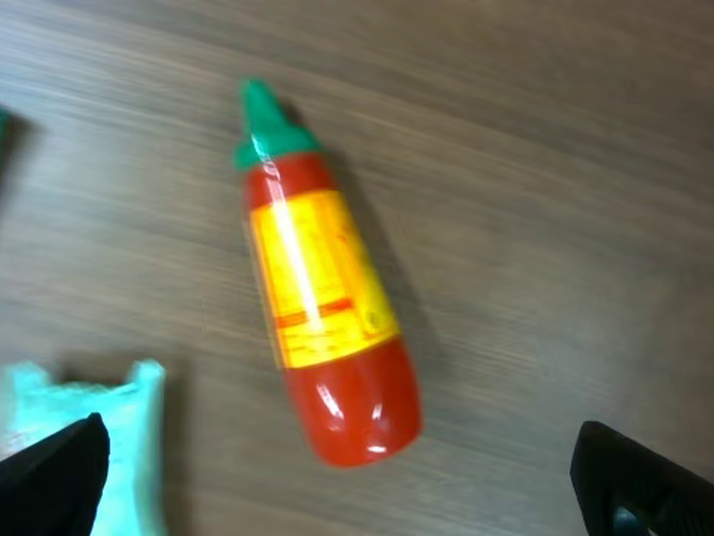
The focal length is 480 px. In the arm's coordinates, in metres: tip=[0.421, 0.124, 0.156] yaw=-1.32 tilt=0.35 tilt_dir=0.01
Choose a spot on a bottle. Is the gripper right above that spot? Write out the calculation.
Bottle: at (342, 359)
Spot straight below the gripper: (317, 319)
Gap right in the picture ≈ 0.011 m
Gap up in the picture ≈ -0.017 m
Picture right, in the arm's axes = (cos(yaw), sin(yaw)) = (cos(-1.32), sin(-1.32)) = (0.248, -0.969)
Picture up, in the arm's axes = (-sin(yaw), cos(yaw)) = (0.969, 0.248)
Move = gap right × picture right + gap up × picture up = 0.011 × (0.248, -0.969) + (-0.017) × (0.969, 0.248) = (-0.014, -0.015) m
Goal = tip + move = (0.421, 0.124) + (-0.014, -0.015) = (0.407, 0.109) m
Distance to move = √((-0.014)² + (-0.015)²) = 0.021 m
Lined up (within 0.02 m)? 0.021 ≥ 0.02, so no
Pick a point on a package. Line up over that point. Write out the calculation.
Package: at (42, 404)
Spot straight below the gripper: (317, 319)
Gap right in the picture ≈ -0.137 m
Gap up in the picture ≈ -0.046 m
Picture right, in the arm's axes = (cos(yaw), sin(yaw)) = (cos(-1.32), sin(-1.32)) = (0.248, -0.969)
Picture up, in the arm's axes = (-sin(yaw), cos(yaw)) = (0.969, 0.248)
Move = gap right × picture right + gap up × picture up = -0.137 × (0.248, -0.969) + (-0.046) × (0.969, 0.248) = (-0.079, 0.121) m
Goal = tip + move = (0.421, 0.124) + (-0.079, 0.121) = (0.342, 0.245) m
Distance to move = √((-0.079)² + 0.121²) = 0.145 m
Lined up to begin with (within 0.02 m)? 0.145 ≥ 0.02, so no
